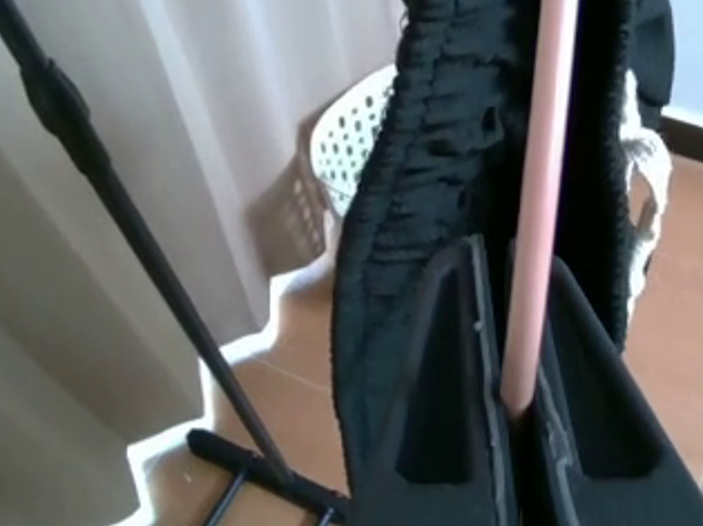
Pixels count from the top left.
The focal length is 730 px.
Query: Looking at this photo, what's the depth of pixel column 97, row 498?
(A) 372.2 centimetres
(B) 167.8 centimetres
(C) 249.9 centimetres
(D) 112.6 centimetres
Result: D
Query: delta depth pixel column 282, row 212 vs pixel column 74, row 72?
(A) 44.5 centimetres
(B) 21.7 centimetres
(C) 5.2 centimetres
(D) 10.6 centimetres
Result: A
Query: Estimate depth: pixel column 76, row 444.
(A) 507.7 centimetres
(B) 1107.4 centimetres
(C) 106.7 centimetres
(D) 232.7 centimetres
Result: C
